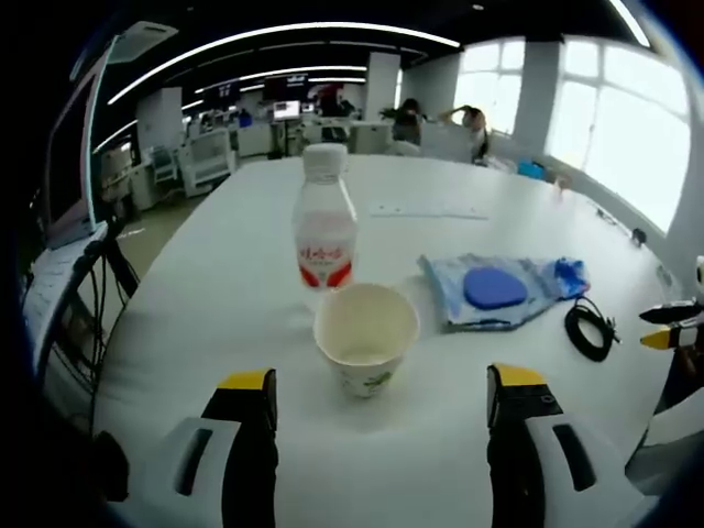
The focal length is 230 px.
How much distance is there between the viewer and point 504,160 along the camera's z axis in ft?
5.428

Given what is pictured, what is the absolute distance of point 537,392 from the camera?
0.072m

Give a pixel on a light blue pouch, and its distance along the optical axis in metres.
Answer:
(462,303), 0.270 metres

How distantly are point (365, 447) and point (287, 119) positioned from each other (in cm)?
347.1

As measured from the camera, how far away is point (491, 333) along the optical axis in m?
0.246

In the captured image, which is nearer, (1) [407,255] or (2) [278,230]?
(1) [407,255]

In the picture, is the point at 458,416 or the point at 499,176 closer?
the point at 458,416

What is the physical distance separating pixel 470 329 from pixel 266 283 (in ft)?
0.862

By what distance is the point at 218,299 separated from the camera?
0.834ft

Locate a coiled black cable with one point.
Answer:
(589, 330)

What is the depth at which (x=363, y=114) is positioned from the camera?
175.37 inches

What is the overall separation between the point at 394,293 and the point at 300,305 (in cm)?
13.6

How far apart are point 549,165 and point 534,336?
2.761 metres

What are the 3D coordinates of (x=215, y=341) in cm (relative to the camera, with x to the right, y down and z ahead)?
(-17.9, 7.8, 20.8)

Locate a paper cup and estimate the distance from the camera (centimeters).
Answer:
(366, 336), 20.6 centimeters

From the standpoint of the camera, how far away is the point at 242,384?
83mm

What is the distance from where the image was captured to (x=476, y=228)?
456mm

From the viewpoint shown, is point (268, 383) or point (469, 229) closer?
point (268, 383)

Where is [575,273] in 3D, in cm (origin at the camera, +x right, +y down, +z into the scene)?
(39.2, 0.4, 33.1)

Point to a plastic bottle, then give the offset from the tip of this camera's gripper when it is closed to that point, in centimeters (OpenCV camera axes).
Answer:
[325, 226], offset (-3.4, -8.4, 4.1)

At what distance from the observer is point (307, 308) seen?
261 mm
